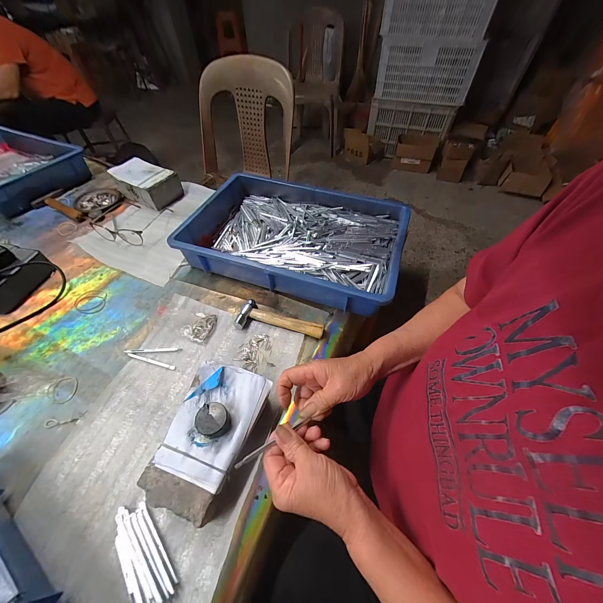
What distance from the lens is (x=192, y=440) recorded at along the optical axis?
0.315 metres

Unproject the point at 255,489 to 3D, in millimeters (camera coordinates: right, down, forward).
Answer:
(-57, 234, 321)

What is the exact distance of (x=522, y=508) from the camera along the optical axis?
157 mm

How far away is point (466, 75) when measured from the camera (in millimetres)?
1248

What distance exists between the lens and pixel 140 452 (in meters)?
0.340

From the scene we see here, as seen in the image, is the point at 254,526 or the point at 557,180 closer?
the point at 254,526

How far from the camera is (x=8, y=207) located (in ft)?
2.028

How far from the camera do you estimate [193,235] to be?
536 mm

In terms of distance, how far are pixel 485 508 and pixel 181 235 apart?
55.9 cm

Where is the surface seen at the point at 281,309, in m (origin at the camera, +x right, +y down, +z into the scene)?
(-0.039, 0.016, 0.490)

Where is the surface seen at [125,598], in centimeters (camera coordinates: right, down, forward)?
(-17.7, 29.9, 25.9)

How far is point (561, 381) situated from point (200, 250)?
0.489 metres

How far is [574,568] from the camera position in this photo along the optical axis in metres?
0.130

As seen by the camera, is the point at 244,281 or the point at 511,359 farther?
the point at 244,281

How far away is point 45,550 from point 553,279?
0.543 m

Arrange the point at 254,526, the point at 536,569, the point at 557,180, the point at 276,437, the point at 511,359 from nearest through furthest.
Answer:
the point at 536,569 → the point at 511,359 → the point at 276,437 → the point at 254,526 → the point at 557,180

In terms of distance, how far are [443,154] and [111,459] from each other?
6.094 feet

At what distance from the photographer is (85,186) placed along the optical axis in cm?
72.4

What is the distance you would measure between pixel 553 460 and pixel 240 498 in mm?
307

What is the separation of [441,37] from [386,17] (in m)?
0.262

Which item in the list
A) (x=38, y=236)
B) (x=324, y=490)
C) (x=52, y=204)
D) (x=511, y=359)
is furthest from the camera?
(x=52, y=204)

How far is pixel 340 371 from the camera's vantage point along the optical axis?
0.294 meters

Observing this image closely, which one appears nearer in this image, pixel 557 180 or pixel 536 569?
pixel 536 569
